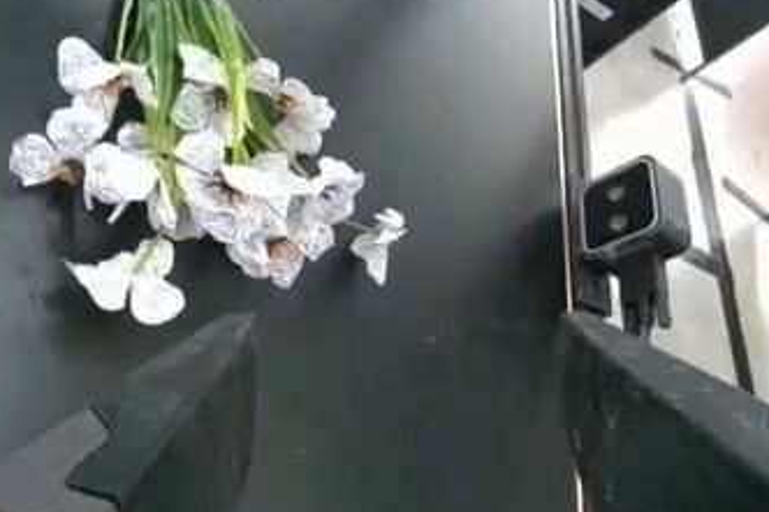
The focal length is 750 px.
From the hand's current position, the blossoms near 191,179 is to the left.
